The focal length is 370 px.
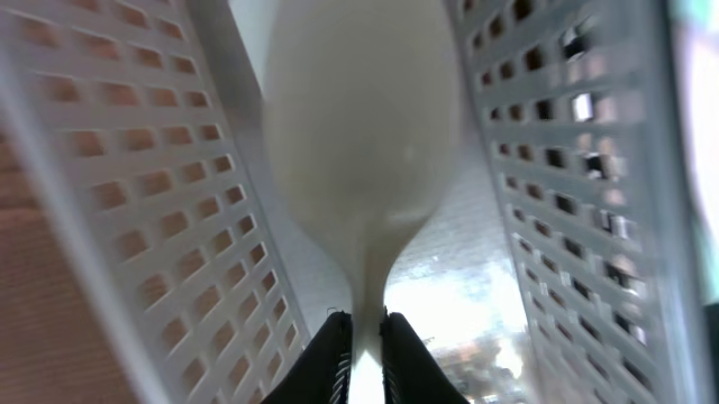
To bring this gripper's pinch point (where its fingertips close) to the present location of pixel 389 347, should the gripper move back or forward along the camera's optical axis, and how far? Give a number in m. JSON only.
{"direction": "back", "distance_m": 0.020}

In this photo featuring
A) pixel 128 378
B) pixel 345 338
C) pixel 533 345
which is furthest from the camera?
pixel 128 378

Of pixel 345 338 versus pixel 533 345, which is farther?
pixel 533 345

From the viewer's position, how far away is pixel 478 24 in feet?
0.435

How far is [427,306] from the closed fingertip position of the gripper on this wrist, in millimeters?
84

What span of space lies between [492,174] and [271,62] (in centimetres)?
10.3

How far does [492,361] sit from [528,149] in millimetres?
109

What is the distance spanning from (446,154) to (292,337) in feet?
0.341

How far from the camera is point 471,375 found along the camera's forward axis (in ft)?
0.584

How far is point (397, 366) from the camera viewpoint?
66 mm

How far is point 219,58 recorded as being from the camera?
153mm

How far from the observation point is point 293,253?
0.560ft

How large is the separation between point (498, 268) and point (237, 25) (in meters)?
0.154

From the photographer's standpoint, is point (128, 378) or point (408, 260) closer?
point (408, 260)

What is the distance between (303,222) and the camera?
0.166 meters

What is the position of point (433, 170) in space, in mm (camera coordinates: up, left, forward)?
(14, -30, 155)

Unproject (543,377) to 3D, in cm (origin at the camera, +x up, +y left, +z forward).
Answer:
(-8.4, -8.7, 17.4)

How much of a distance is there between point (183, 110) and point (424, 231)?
0.358ft

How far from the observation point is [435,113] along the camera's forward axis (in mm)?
149

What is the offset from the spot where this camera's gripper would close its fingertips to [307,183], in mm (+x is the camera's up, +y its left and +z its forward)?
(42, 23, 64)

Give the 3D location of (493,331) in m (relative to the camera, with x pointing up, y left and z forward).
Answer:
(-0.061, -0.062, 0.172)

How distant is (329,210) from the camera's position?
0.161 meters

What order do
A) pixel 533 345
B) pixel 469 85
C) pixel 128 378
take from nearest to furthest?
pixel 469 85
pixel 533 345
pixel 128 378

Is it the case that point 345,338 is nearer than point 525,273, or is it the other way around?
point 345,338

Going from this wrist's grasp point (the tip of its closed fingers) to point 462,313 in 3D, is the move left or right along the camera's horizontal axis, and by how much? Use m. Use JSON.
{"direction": "right", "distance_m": 0.048}

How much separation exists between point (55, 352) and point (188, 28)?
183 mm

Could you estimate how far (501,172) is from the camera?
0.489ft
